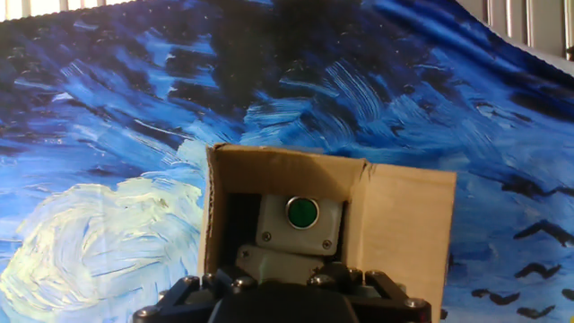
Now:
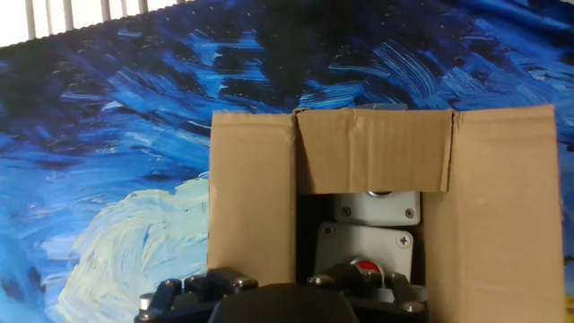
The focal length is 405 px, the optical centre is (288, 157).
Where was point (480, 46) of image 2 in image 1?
[432, 75]
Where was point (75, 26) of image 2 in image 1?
[32, 13]
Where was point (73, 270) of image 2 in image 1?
[16, 252]
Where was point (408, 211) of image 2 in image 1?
[325, 242]
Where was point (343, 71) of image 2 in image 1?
[293, 86]
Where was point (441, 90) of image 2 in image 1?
[386, 116]
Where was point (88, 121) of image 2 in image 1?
[39, 110]
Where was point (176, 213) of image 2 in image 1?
[116, 209]
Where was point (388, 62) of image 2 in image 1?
[339, 82]
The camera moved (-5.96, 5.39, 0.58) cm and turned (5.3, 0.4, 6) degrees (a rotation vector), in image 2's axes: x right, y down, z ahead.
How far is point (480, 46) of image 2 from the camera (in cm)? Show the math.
Match in image 1: (432, 75)
Lens distortion: small
Without the rotation = (432, 75) rotated by (-5.3, -0.4, -6) degrees = (419, 99)
Parallax in x = 419 - 480 = -61 px
Pixels from centre = 419 - 288 = 131 px
Depth = (focal length · move right - pixels from centre · move ahead) / parallax = (405 · (-5.96) - 131 · 0.58) / (-61) = (-2413.8 - 75.98) / (-61) = -2489.78 / (-61) = 40.8 cm
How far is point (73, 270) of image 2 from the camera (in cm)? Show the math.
Match in image 1: (16, 252)
Lens distortion: small
Without the rotation = (16, 252) rotated by (-5.3, -0.4, -6) degrees = (17, 322)
Parallax in x = 17 - 73 = -56 px
Pixels from centre = 17 - 288 = -271 px
Depth = (focal length · move right - pixels from centre · move ahead) / parallax = (405 · (-5.96) - (-271) · 0.58) / (-56) = (-2413.8 - (-157.18)) / (-56) = -2256.62 / (-56) = 40.3 cm
